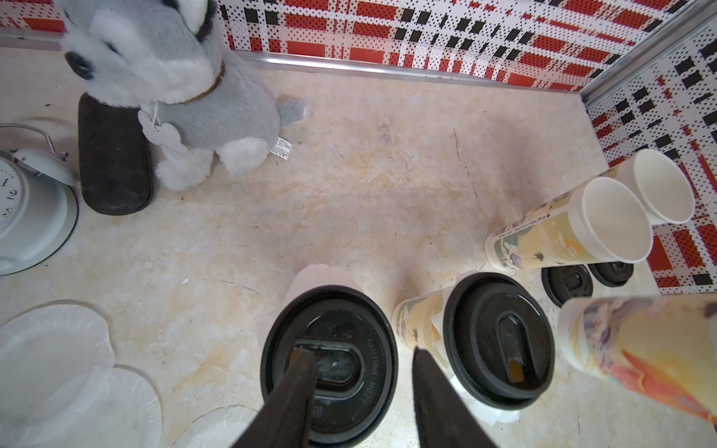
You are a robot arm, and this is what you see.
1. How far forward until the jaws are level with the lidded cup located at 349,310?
approximately 57 mm
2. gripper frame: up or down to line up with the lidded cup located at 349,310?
down
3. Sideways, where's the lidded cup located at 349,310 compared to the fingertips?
8 mm left
